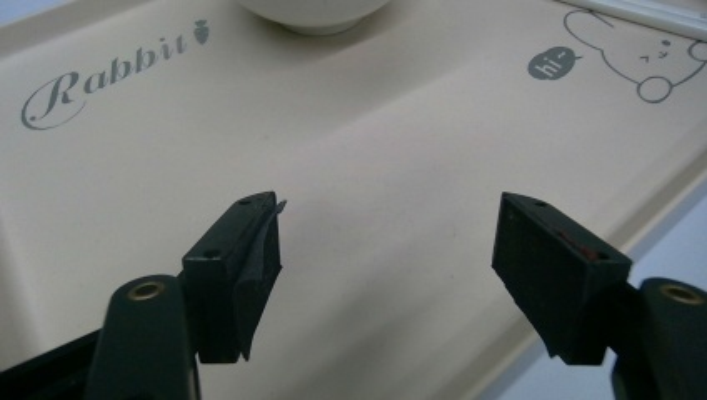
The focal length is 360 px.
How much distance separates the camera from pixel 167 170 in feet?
0.530

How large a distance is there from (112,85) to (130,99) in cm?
1.5

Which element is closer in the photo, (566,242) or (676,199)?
(566,242)

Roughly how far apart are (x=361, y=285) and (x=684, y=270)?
0.422ft

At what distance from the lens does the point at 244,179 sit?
0.160 metres

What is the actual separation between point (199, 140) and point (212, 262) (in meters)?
0.119

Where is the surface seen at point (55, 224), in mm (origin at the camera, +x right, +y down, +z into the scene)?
(-124, 10, 150)

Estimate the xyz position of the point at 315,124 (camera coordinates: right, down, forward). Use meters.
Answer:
(-0.018, -0.037, 0.174)

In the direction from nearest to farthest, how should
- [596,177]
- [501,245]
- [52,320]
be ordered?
[501,245]
[52,320]
[596,177]

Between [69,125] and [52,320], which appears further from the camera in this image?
[69,125]

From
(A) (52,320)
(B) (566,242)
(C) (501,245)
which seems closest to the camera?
(B) (566,242)

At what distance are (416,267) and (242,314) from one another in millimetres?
83

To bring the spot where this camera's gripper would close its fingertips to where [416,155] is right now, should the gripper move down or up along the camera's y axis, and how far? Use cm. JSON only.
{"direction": "up", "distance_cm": 2.8}

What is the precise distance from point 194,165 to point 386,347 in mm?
113

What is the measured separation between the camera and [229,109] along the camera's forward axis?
0.583ft

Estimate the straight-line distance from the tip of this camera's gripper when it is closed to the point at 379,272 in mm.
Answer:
34

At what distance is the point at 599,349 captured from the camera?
0.071 m

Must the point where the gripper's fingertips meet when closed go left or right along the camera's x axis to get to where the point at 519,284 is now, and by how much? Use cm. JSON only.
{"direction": "right", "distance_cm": 3.2}

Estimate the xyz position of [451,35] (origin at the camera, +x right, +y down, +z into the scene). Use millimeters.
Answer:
(54, -92, 202)

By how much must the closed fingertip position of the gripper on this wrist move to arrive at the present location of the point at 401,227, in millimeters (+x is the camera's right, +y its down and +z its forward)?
(10, 4, 36)

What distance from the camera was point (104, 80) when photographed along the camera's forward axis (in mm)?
186

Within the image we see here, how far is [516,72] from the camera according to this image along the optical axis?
189 mm

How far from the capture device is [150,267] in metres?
0.141

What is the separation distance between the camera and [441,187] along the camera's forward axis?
0.158m

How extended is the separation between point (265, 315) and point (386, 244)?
0.053 metres

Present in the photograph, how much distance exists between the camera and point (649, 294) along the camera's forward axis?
63 millimetres

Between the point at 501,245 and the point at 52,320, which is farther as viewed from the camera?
the point at 52,320
